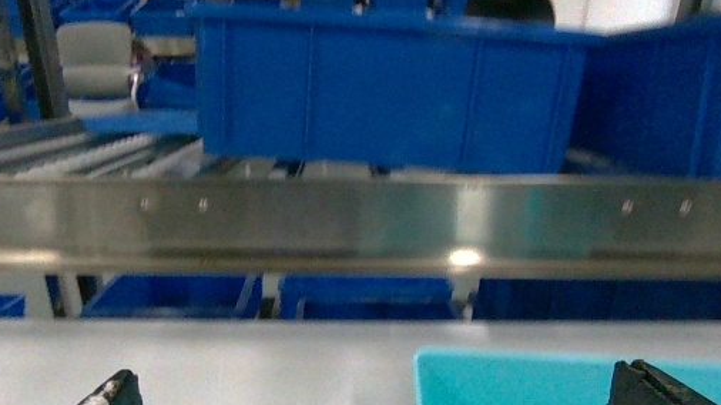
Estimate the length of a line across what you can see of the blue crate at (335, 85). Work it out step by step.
Real size ≈ 43.9 cm
Opposite edges: (198, 76), (575, 102)
Size in pixels = √((575 - 198)² + (102 - 76)²) = 378 px
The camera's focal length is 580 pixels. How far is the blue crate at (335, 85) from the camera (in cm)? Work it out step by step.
Distance from the camera = focal length × real size / size in pixels = 580 × 43.9 / 378 = 67.4 cm
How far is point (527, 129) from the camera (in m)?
0.684
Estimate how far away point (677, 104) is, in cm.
60.4
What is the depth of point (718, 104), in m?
0.547
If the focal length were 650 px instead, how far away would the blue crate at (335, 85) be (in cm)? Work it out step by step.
Distance from the camera = focal length × real size / size in pixels = 650 × 43.9 / 378 = 75.5 cm
